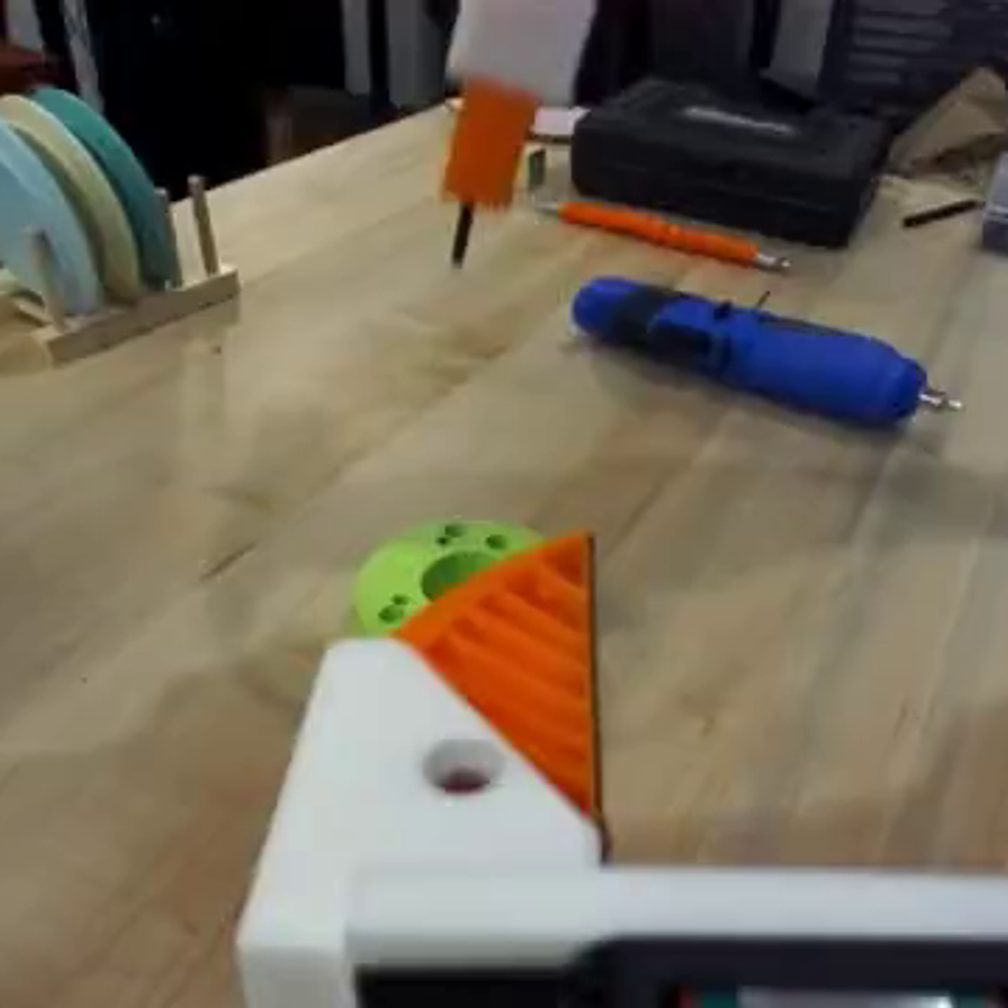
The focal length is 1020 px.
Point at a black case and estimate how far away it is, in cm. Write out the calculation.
Pixel: (743, 166)
Opposite edges: (575, 131), (875, 188)
Size in the image = √((875 - 575)² + (188 - 131)²) = 305 px
Physical size ≈ 23.7 cm
Distance = focal length × physical size / size in the image = 1020 × 23.7 / 305 = 79.3 cm
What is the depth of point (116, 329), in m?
0.576
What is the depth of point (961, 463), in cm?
54.4
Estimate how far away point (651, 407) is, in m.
0.568
